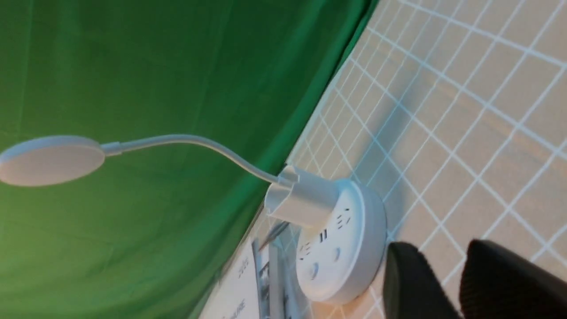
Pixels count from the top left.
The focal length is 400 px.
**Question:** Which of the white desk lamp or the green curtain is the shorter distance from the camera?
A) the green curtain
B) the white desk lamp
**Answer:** B

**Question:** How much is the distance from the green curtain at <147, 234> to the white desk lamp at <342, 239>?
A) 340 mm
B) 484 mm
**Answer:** B

